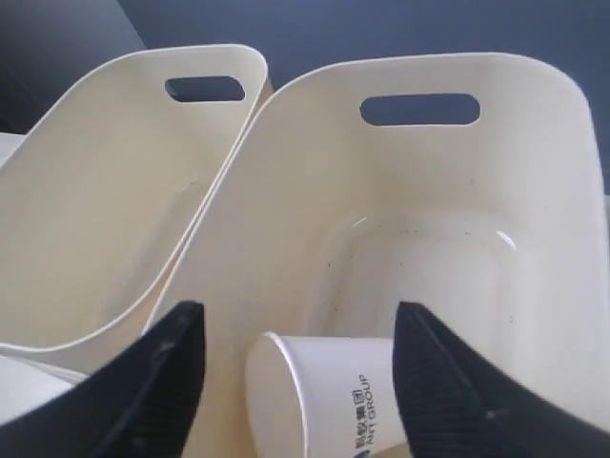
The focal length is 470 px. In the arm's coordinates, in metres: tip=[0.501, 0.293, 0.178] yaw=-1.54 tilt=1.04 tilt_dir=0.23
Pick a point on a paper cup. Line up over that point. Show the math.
Paper cup: at (341, 417)
Spot straight below the gripper: (383, 438)
Error right in the picture ≈ -0.015 m
Error up in the picture ≈ 0.006 m
Picture right, in the arm's axes = (cos(yaw), sin(yaw)) = (cos(-1.54), sin(-1.54)) = (0.031, -1.000)
Picture up, in the arm's axes = (-sin(yaw), cos(yaw)) = (1.000, 0.031)
Move = error right * picture right + error up * picture up = -0.015 * (0.031, -1.000) + 0.006 * (1.000, 0.031) = (0.006, 0.015) m
Goal = tip + move = (0.501, 0.293) + (0.006, 0.015) = (0.507, 0.308) m
Length of the move = sqrt(0.006^2 + 0.015^2) = 0.016 m
Already lined up (within 0.02 m)? 0.016 < 0.02, so yes
